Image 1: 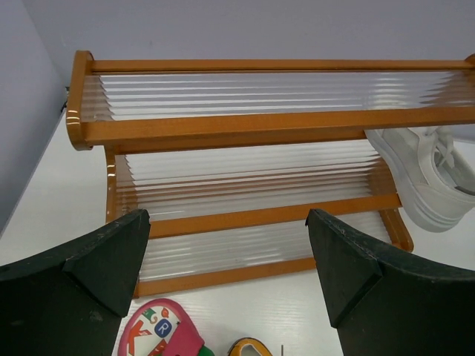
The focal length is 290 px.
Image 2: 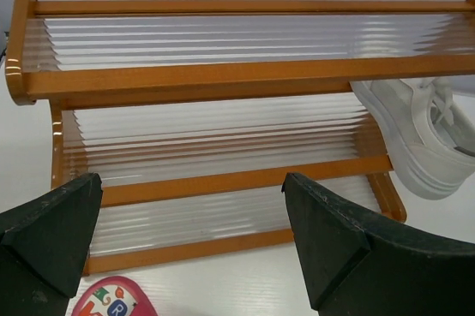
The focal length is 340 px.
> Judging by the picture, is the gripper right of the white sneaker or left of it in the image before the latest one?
left
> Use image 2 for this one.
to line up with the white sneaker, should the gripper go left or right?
right
